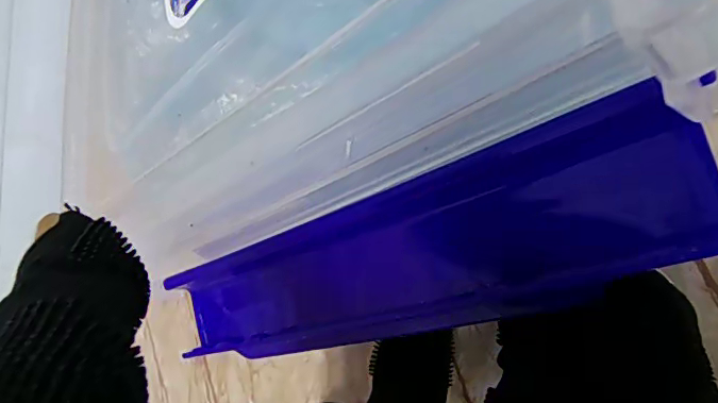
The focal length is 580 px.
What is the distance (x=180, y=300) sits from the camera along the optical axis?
277 millimetres

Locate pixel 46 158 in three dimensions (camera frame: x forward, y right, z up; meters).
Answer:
(0.431, -0.233, 0.031)

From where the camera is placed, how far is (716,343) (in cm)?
11.5

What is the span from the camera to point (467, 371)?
0.510 feet

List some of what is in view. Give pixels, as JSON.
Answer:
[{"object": "blue latch", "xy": [473, 232]}]

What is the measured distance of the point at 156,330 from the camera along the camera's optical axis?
293 mm

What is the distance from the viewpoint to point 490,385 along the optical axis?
150 millimetres

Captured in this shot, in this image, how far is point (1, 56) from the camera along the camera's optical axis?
43.2cm

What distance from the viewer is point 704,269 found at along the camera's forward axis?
119mm

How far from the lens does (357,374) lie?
0.185 metres
